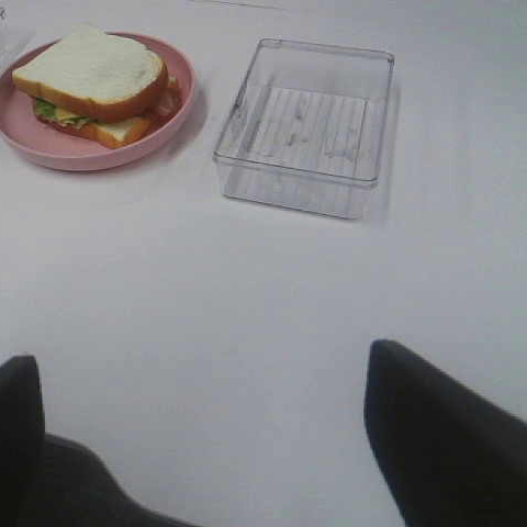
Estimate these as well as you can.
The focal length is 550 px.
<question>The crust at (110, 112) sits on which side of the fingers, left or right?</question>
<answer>Left</answer>
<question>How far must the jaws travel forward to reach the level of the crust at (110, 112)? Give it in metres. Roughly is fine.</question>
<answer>~0.40 metres</answer>
